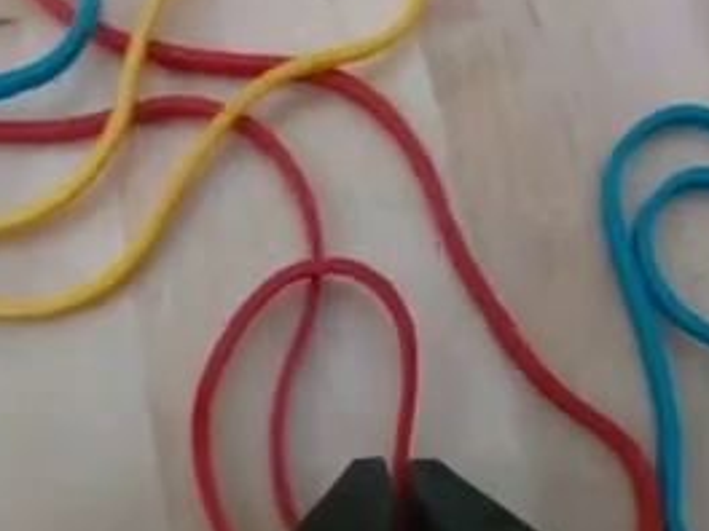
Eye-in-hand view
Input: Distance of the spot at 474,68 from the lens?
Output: ~12.8 cm
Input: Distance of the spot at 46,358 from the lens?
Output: ~10.8 cm
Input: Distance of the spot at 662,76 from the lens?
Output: ~13.1 cm
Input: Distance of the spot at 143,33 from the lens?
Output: ~11.9 cm
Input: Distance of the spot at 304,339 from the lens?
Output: ~11.2 cm
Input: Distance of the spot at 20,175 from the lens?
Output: ~11.5 cm
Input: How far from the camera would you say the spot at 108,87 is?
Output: ~12.0 cm
